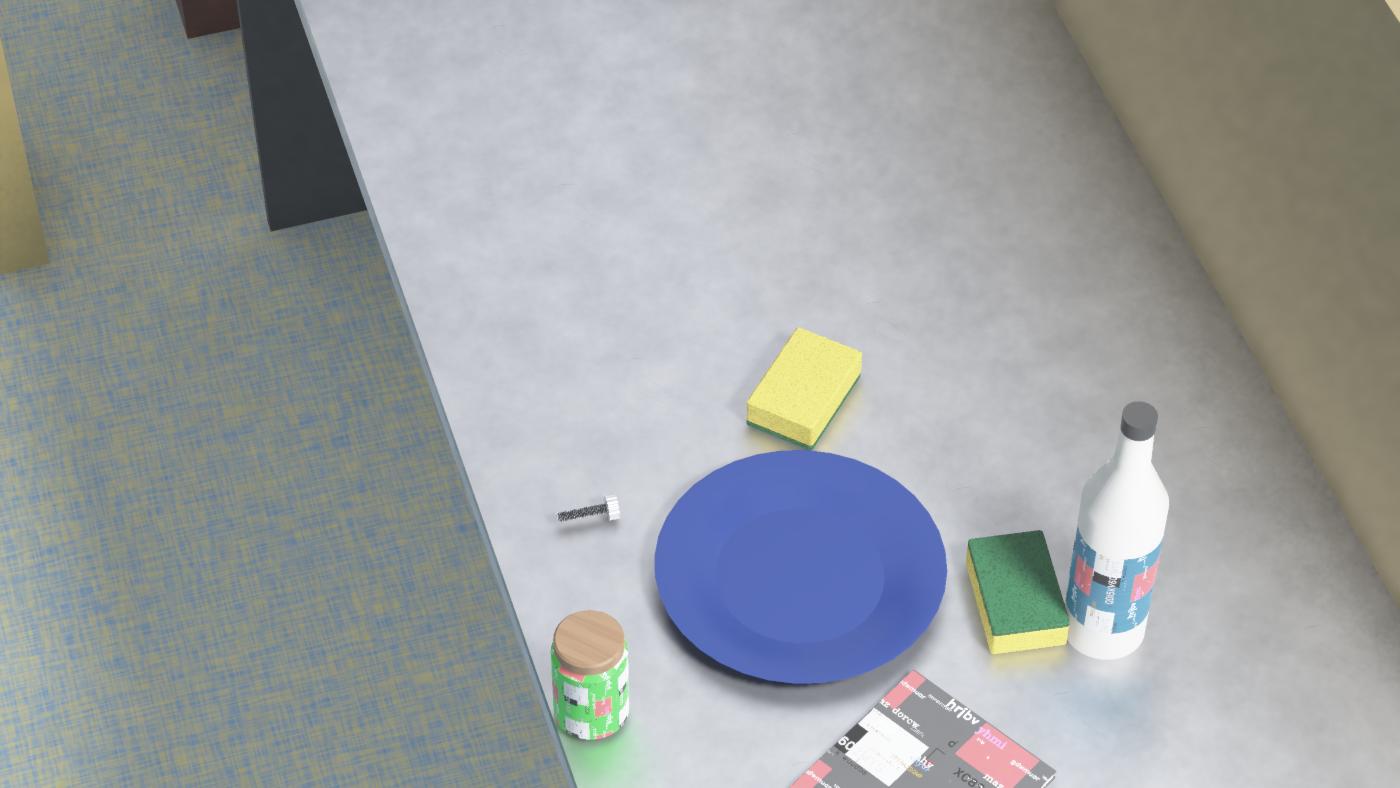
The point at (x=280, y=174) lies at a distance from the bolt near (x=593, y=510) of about 140 cm.
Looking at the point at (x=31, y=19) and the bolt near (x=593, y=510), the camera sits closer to the bolt near (x=593, y=510).
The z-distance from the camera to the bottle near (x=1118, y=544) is 279 cm.
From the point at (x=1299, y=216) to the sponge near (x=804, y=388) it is 49 cm.
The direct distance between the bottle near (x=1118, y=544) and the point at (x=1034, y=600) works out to 15 cm.
